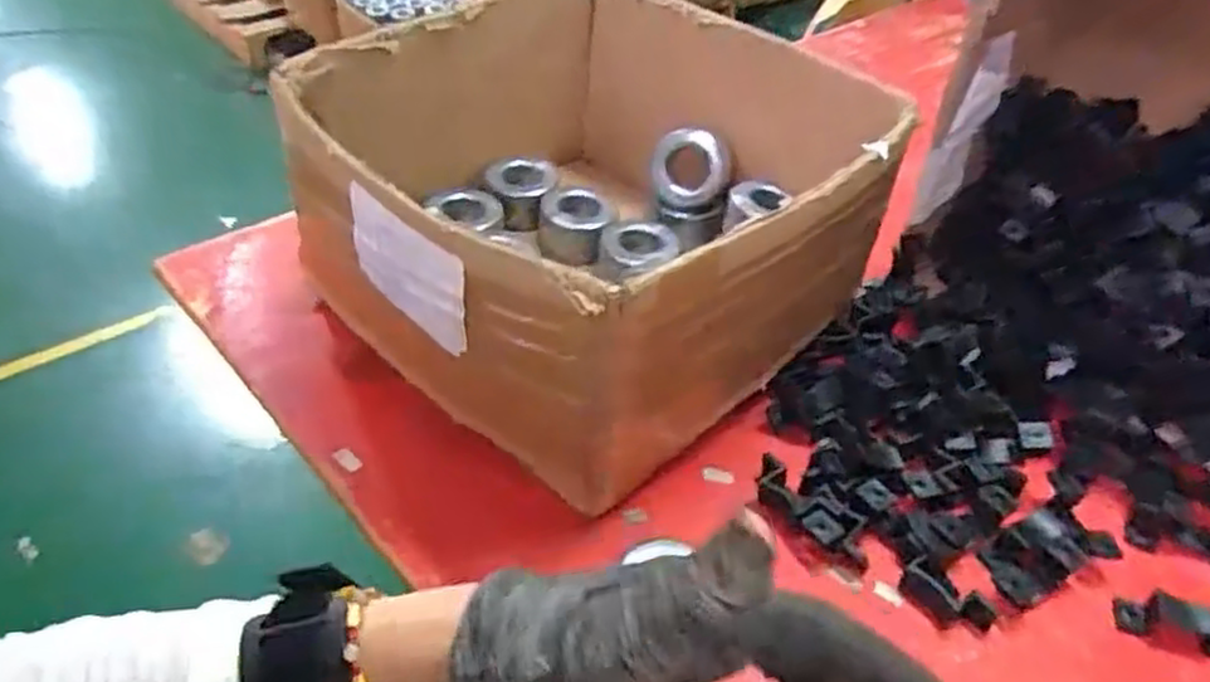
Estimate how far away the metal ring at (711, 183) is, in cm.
71.9
